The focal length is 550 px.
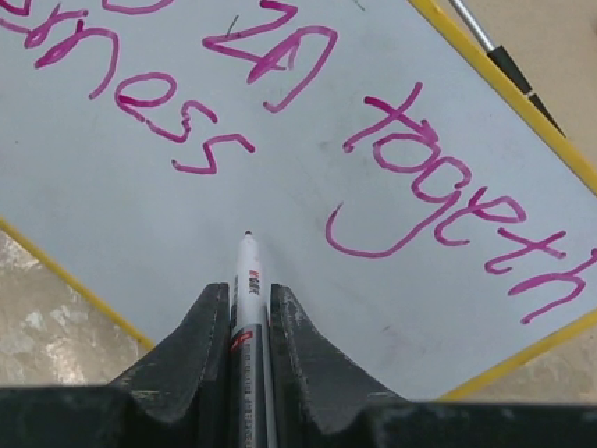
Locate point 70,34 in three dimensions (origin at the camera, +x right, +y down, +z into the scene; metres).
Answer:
(-0.091, -0.076, 0.212)

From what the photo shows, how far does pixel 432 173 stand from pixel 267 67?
0.247ft

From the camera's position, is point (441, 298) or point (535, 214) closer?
point (535, 214)

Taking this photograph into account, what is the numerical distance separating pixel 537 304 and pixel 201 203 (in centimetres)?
14.7

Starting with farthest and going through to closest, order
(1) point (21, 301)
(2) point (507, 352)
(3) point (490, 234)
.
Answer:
(1) point (21, 301)
(2) point (507, 352)
(3) point (490, 234)

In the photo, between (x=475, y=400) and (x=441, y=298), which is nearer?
(x=441, y=298)

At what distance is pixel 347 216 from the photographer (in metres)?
0.23

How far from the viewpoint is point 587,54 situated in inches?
15.64

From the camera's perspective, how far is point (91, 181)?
237 millimetres

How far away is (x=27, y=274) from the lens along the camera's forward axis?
12.17 inches

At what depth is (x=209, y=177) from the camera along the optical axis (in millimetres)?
230

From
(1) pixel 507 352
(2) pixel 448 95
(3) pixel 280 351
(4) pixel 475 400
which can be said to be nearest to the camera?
(3) pixel 280 351

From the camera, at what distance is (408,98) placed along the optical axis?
0.21 metres

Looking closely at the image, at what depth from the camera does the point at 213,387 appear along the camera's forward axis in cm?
8.2

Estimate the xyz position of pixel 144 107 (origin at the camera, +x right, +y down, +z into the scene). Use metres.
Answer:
(-0.064, -0.048, 0.221)

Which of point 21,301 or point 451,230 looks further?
point 21,301

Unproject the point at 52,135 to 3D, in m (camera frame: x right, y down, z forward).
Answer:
(-0.108, -0.039, 0.231)

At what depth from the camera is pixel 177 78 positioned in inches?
8.46

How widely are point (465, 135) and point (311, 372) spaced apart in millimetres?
146

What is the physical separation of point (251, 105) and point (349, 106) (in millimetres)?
38

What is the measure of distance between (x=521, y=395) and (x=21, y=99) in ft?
1.04

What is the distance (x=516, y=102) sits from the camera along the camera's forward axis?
20.0 cm
